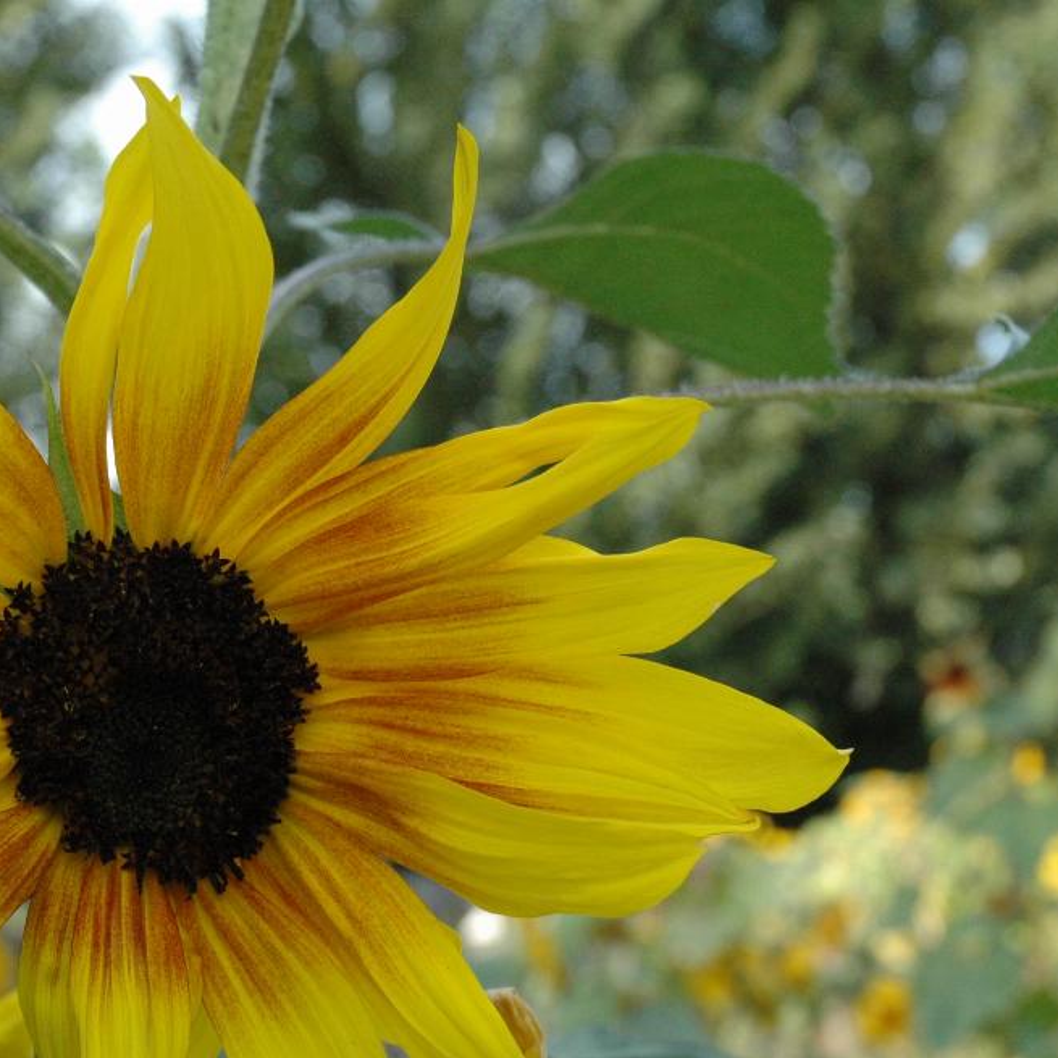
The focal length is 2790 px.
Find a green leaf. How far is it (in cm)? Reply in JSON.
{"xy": [690, 260], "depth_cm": 42.1}
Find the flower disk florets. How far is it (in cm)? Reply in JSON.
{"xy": [152, 706], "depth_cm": 33.9}
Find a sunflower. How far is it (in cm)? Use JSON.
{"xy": [194, 703], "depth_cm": 33.8}
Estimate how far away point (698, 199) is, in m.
0.41
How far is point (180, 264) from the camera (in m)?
0.31
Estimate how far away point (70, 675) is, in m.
0.33
